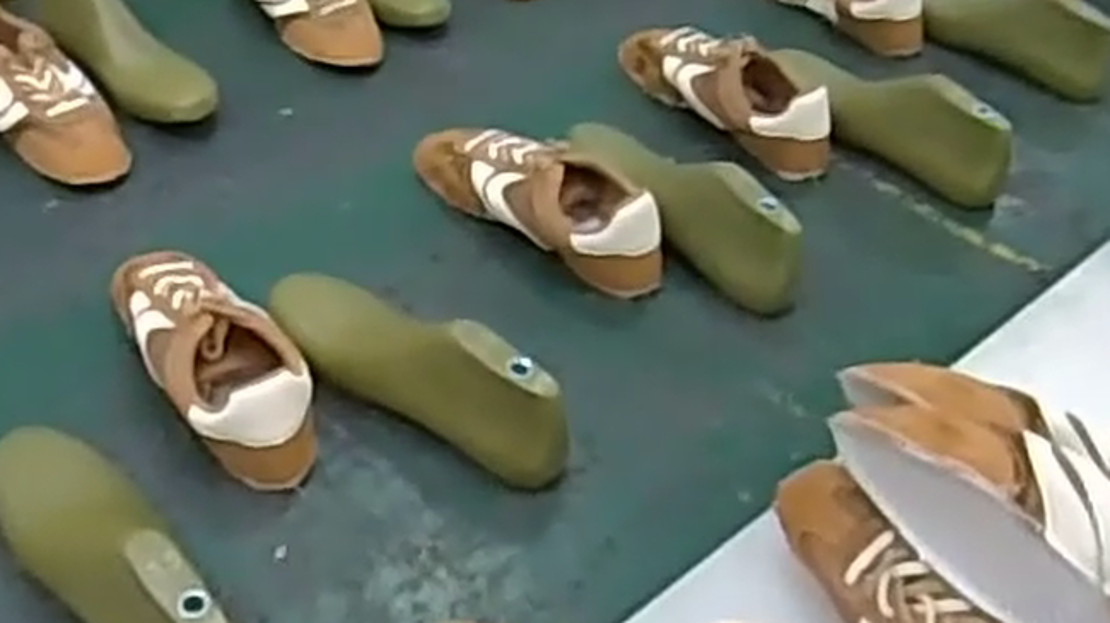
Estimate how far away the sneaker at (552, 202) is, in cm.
99.1
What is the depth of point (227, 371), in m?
0.798
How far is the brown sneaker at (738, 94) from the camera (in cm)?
112.2
